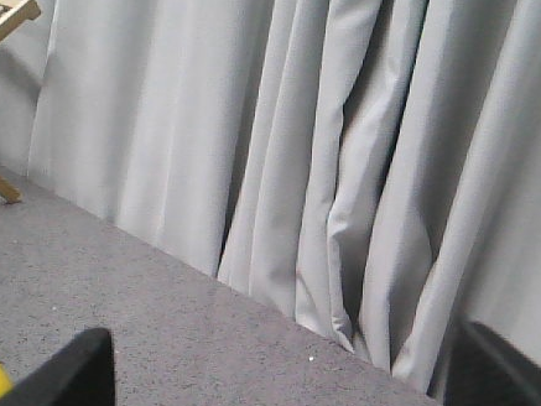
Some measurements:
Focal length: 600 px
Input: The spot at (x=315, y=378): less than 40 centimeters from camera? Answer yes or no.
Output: No.
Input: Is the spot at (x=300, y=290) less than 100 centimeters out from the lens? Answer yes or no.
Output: Yes.
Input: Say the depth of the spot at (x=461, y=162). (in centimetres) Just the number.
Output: 57.6
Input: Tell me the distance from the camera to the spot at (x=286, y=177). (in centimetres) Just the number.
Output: 67.0
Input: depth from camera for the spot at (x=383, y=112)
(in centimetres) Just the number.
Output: 57.8
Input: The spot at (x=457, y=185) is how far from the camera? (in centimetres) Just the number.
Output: 58.1
